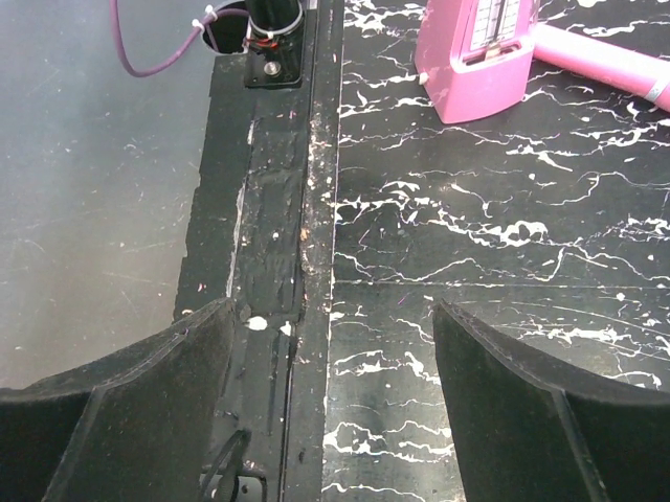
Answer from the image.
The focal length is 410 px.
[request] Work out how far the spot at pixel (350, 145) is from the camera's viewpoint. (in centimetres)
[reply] 44.4 centimetres
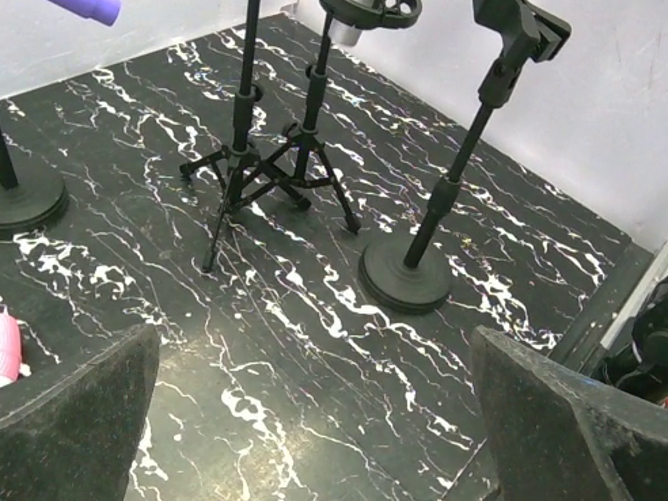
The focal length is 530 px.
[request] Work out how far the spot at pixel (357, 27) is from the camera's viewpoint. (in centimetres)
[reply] 39.8 centimetres
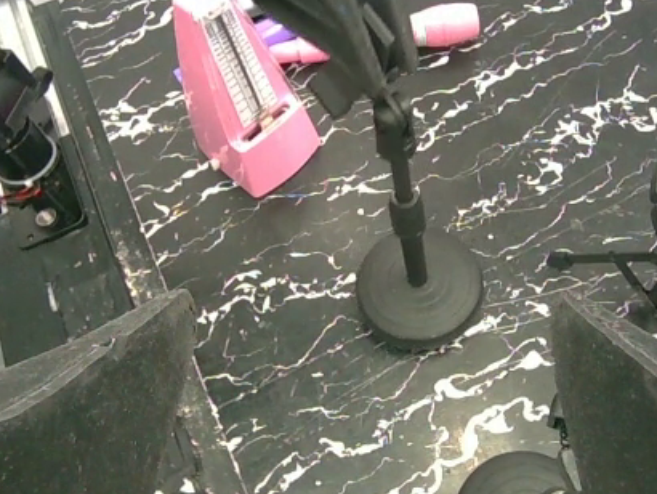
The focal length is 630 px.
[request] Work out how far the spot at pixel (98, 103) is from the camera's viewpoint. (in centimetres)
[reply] 72.5 centimetres
